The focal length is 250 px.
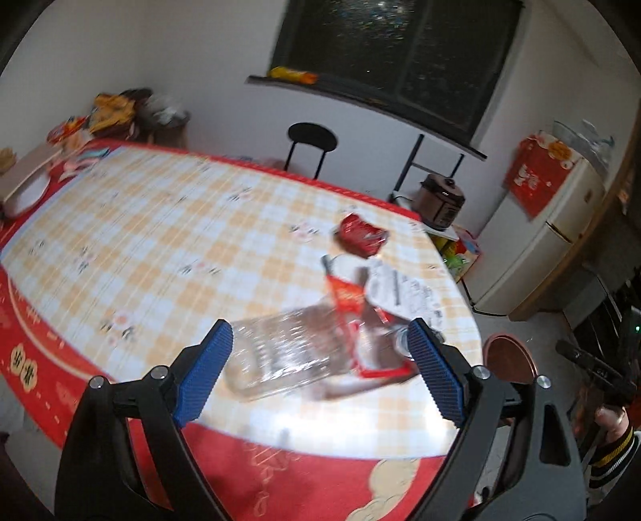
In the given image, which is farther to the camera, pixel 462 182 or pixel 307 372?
pixel 462 182

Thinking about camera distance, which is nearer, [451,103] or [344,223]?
[344,223]

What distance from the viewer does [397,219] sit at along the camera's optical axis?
2.149 feet

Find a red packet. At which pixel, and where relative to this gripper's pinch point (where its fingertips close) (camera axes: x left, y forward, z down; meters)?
(347,296), offset (-0.035, 0.188, 0.016)

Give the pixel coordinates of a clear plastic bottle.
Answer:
(281, 355)

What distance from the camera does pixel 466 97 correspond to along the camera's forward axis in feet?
3.961

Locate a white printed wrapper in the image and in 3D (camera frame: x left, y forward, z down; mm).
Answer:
(405, 291), at (-144, 405, 58)

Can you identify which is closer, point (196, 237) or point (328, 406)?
point (328, 406)

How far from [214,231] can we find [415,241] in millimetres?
466

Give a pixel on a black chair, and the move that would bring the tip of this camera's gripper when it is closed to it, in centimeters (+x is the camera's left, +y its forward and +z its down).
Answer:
(313, 138), offset (3.6, 94.2, -59.0)

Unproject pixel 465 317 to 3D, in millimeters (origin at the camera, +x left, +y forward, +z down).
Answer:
(-277, 407, 115)

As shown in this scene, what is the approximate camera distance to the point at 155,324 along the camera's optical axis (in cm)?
28.6

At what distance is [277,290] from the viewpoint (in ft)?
1.283

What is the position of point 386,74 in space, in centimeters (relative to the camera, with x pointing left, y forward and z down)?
(-38.9, 114.4, -108.9)

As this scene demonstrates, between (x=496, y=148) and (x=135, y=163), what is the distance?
1.996 m

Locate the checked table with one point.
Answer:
(160, 241)

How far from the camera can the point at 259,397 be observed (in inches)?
10.40

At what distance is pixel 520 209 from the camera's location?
1.240 meters

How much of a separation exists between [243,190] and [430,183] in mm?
1066

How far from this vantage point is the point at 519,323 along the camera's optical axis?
1611 millimetres

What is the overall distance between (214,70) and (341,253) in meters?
1.312

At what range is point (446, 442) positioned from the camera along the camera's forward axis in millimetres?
249

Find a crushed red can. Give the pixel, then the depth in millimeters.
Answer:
(359, 235), 501 millimeters
